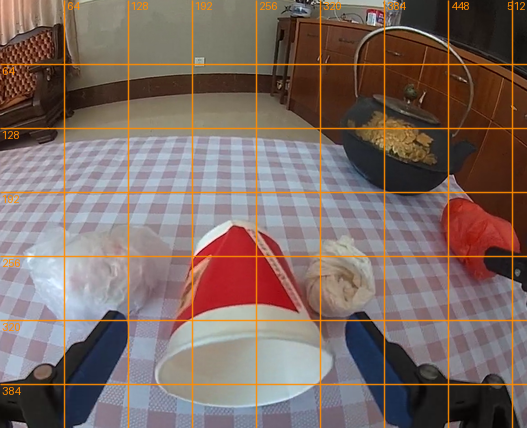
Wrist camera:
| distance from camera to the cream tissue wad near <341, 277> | 15.5 centimeters |
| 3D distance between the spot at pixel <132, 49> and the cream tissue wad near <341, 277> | 240.3 centimeters |
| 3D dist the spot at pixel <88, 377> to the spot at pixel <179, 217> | 16.7 centimeters |
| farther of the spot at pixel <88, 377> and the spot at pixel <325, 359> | The spot at pixel <325, 359> |
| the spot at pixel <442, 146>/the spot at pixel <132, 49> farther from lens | The spot at pixel <132, 49> |
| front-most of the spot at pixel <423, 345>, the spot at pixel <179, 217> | The spot at pixel <423, 345> |
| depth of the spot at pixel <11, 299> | 12.7 centimeters |
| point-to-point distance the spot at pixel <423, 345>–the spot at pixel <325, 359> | 10.1 centimeters |
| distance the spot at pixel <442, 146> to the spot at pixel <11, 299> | 40.9 centimeters |
